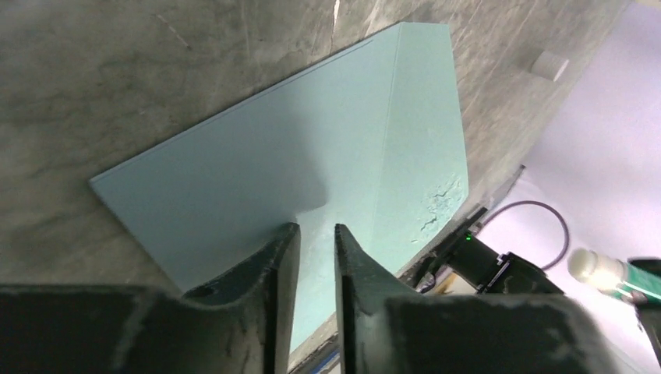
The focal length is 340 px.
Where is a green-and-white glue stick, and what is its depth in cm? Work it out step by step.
Location: (620, 280)
Edge pixels: (609, 294), (622, 262)
Size in the image = √((622 - 609)² + (294 - 262)²) = 35 px
True size ≈ 1.8 cm
Distance = focal length · true size / size in the image = 340 · 1.8 / 35 = 17.5 cm
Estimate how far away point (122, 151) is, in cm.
7.7
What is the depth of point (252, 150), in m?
0.106
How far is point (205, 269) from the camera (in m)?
0.124
